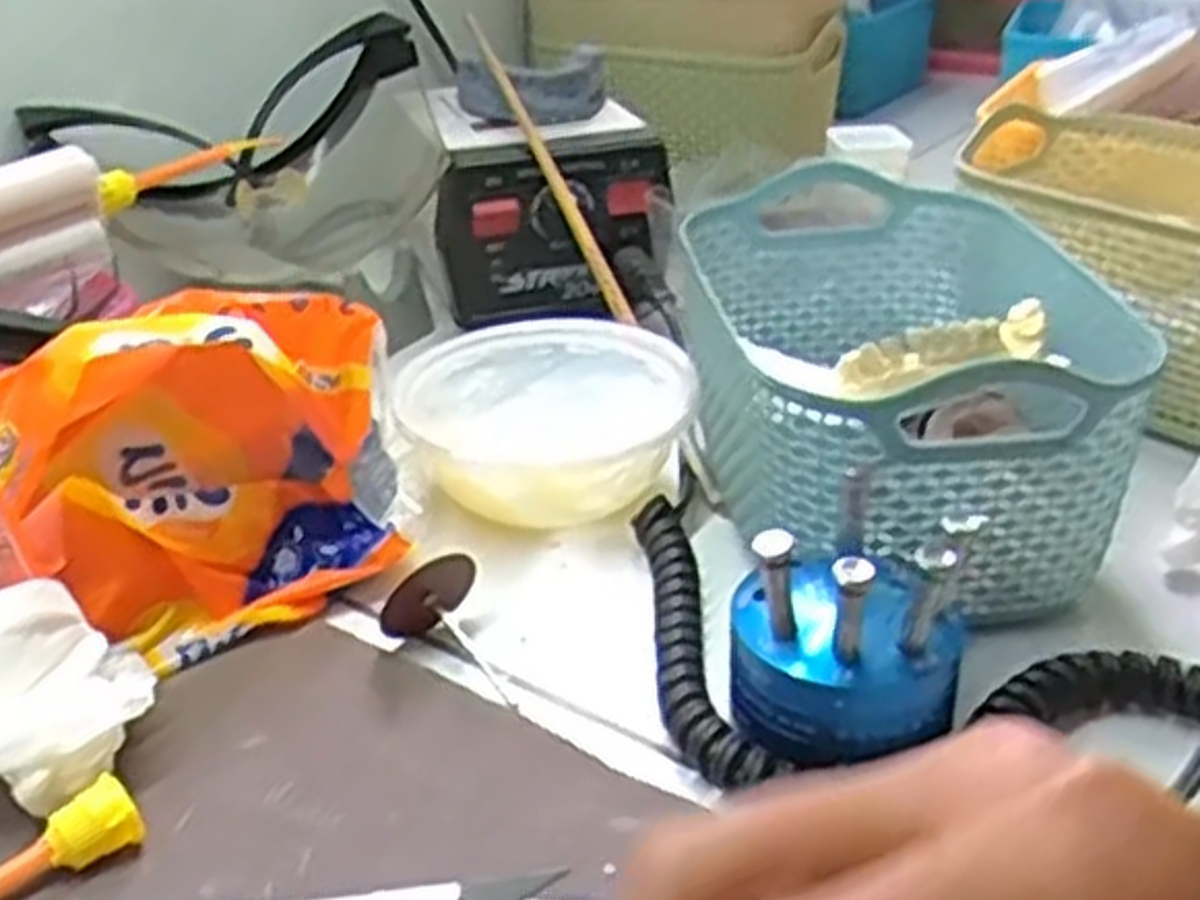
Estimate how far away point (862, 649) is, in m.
0.33
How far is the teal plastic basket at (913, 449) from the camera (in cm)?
45.0
